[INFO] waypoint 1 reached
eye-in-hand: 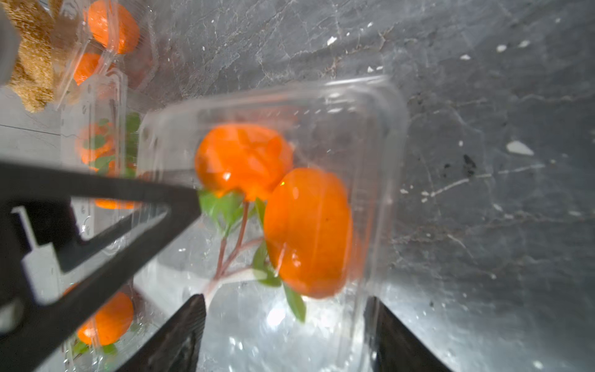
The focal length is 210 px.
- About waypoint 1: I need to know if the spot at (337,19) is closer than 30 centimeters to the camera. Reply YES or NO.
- YES
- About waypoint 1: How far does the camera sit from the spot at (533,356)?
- about 9.3 centimeters
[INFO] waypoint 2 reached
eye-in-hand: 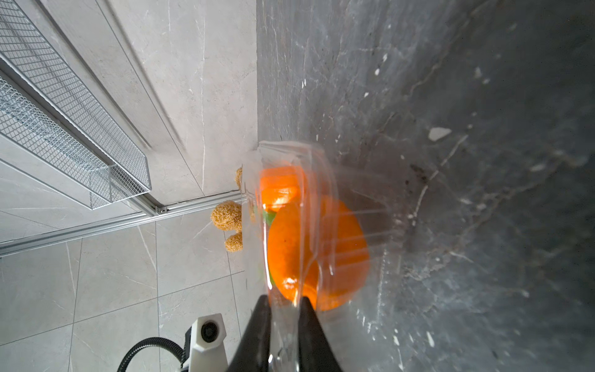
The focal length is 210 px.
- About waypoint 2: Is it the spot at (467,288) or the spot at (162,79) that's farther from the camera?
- the spot at (162,79)
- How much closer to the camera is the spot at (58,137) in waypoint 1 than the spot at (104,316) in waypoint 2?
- 18.0 centimeters
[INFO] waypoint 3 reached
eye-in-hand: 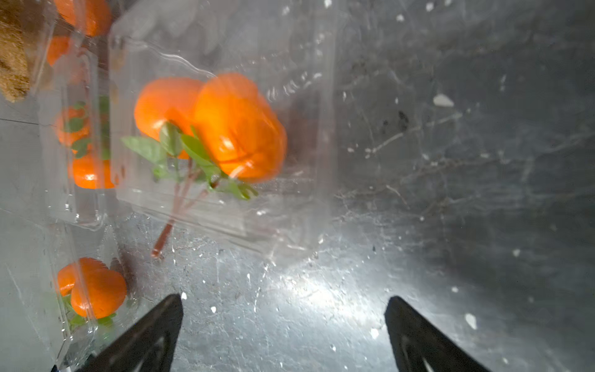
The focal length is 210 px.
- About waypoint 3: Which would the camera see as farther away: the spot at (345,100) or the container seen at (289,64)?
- the container seen at (289,64)
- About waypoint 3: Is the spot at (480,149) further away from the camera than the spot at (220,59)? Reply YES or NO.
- NO
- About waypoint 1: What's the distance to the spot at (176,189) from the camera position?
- about 9.4 centimeters
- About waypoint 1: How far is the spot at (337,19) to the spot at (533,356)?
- about 20.1 centimeters
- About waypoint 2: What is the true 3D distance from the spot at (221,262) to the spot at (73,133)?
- about 54.8 centimeters
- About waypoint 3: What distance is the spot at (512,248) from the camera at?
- about 9.8 centimeters
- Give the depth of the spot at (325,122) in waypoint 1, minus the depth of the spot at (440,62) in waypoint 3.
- 3.8 centimeters
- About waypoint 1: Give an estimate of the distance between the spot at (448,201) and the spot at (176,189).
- about 13.7 centimeters
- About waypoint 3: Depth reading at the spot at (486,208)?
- about 10.2 centimeters
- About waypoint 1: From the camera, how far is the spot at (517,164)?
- about 9.7 centimeters
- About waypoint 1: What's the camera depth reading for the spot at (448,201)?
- about 11.0 centimeters
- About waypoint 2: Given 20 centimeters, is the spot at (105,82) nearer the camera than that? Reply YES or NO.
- NO
